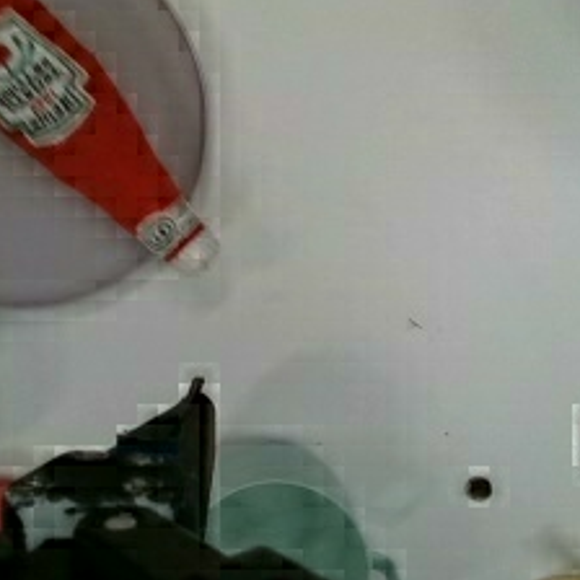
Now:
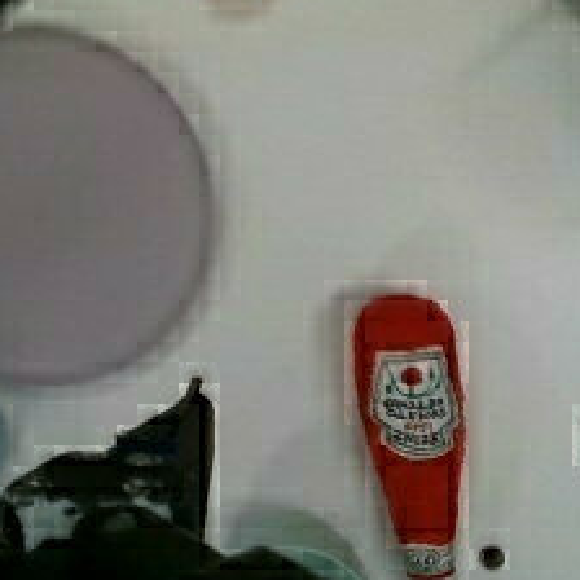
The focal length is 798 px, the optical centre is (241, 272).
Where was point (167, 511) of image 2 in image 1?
on the gripper
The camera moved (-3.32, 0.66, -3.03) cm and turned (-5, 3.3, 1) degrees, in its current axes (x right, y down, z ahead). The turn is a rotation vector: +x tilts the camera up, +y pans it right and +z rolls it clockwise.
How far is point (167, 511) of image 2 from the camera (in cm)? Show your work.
Same point in image 1: it moves with the camera, so can't triangulate
Estimated depth ≈ 11.0 cm
